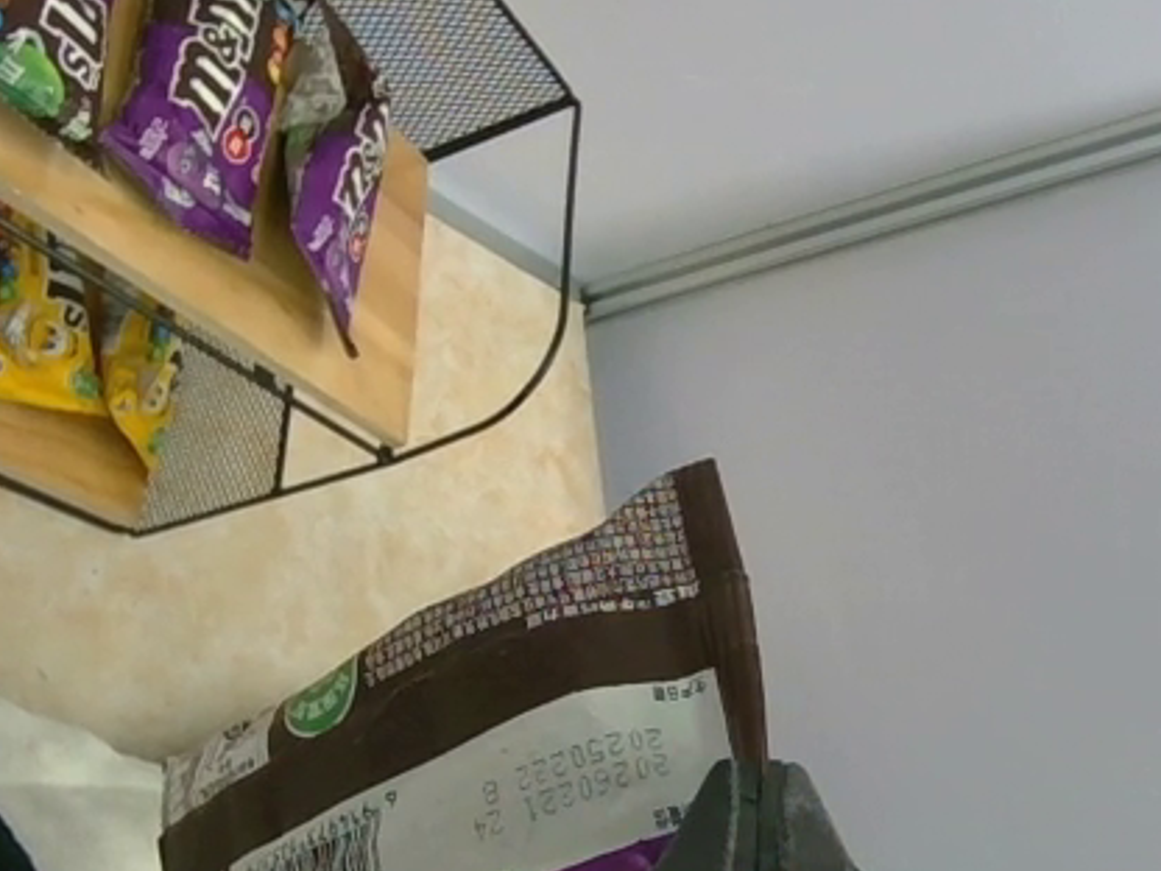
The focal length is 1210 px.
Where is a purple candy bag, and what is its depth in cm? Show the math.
Position in the image: (185, 138)
Endpoints: (139, 66), (278, 99)
Apparent span = √((278 - 139)² + (99 - 66)²) = 143 px
Actual span ≈ 4.8 cm
Depth = focal length × actual span / apparent span = 1210 × 4.8 / 143 = 40.6 cm
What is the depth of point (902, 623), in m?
0.98
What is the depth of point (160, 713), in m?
0.57
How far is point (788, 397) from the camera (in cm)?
103.8
